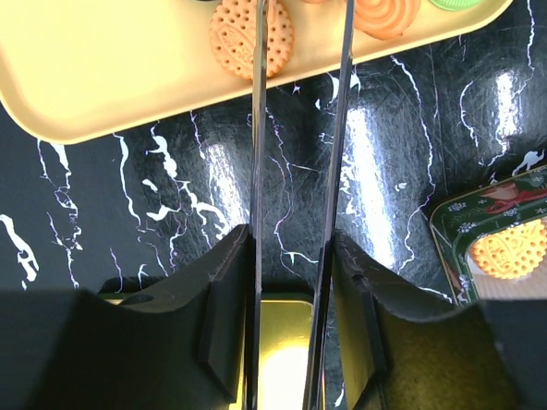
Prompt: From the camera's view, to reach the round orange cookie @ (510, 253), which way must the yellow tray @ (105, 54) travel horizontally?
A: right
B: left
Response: A

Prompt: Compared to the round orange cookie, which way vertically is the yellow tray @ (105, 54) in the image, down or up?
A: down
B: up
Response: B

